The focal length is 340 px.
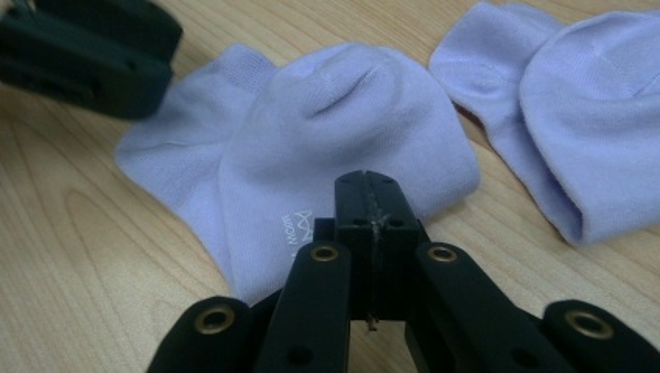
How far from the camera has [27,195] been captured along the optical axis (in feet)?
0.412

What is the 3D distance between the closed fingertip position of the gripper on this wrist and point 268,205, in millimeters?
29

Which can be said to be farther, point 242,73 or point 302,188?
point 242,73

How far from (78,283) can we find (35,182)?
0.158ft

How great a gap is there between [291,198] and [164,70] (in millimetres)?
58

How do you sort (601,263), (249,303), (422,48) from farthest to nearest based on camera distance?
(422,48) → (601,263) → (249,303)

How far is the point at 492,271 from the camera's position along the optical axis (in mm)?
106

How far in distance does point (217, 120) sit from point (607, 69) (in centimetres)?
14.7

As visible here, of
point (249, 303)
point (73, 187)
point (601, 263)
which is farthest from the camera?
point (73, 187)

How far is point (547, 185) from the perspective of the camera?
0.113 metres

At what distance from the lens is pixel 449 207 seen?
11.7 cm

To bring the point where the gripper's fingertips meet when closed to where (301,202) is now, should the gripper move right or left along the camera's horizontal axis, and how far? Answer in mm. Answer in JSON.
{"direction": "left", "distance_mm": 17}

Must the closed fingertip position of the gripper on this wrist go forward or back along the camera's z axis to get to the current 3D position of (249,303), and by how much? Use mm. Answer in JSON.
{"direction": "back", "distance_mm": 28}

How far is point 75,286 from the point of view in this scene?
0.359 ft

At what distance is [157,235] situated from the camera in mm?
116

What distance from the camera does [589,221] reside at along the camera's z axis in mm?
97

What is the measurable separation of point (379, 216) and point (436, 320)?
0.026m

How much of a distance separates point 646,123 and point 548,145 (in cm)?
3.2

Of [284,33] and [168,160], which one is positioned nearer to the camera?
[168,160]

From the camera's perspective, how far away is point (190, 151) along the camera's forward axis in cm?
12.6

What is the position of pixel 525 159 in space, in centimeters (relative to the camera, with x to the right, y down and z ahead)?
(6.9, -0.9, 11.9)

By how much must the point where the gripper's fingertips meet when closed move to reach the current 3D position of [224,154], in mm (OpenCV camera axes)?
(-46, -18, 9)

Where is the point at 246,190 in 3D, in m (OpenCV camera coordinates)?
(-0.028, 0.001, 0.115)

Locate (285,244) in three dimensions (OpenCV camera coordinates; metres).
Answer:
(-0.012, 0.016, 0.095)

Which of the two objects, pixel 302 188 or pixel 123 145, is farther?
pixel 123 145

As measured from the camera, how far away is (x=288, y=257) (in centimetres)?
8.9

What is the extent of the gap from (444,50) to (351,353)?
0.405ft
